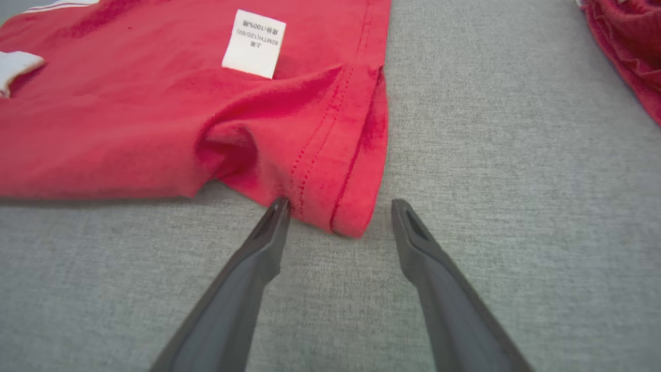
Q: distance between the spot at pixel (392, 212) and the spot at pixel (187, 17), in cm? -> 21 cm or so.
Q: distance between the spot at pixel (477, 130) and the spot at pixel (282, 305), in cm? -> 12 cm or so.
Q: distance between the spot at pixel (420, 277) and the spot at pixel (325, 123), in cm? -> 7 cm or so.
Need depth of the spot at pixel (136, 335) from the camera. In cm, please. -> I'd say 10 cm.
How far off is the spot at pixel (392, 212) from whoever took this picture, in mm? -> The camera is 102 mm from the spot at pixel (392, 212).
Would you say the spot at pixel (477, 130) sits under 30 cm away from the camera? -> Yes.
